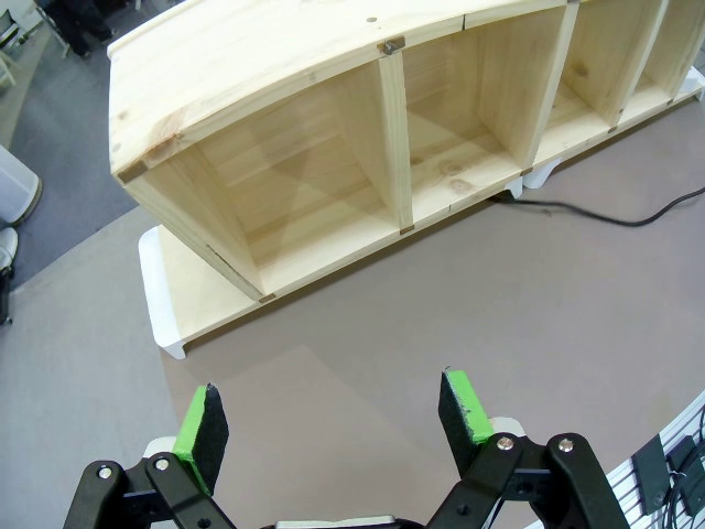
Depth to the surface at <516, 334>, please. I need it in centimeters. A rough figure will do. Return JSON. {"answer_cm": 48}
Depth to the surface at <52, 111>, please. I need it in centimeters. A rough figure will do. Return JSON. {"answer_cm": 173}
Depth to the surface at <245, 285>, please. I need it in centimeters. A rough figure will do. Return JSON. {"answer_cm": 43}
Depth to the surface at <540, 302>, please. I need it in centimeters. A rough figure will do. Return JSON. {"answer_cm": 49}
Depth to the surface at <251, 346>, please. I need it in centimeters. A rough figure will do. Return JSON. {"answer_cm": 53}
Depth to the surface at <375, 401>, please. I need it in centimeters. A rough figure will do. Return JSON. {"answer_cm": 48}
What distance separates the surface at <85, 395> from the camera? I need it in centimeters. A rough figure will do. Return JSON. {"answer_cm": 55}
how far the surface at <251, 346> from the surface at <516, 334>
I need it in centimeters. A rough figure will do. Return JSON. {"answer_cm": 35}
